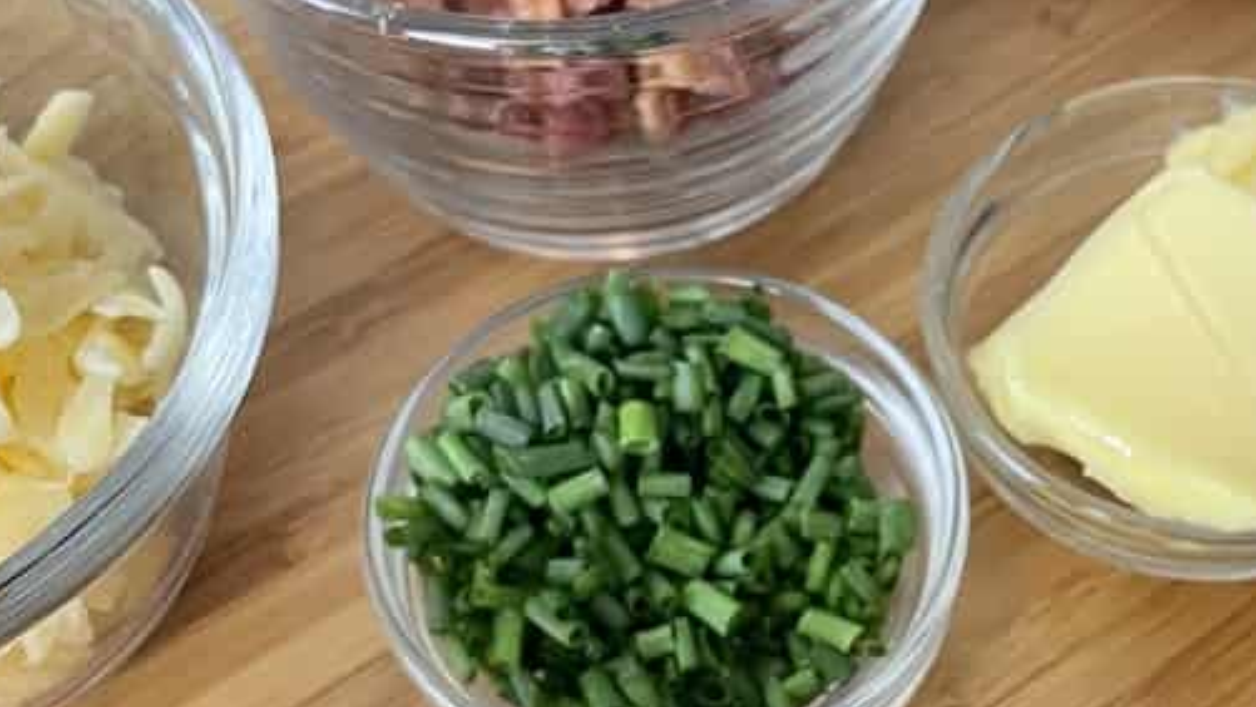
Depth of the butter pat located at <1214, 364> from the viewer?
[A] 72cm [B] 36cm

[B]

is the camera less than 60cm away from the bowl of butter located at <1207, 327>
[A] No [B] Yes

[B]

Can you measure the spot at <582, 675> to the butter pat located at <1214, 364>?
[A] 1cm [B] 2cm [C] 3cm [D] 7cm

[D]

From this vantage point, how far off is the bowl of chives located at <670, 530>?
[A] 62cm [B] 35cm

[B]

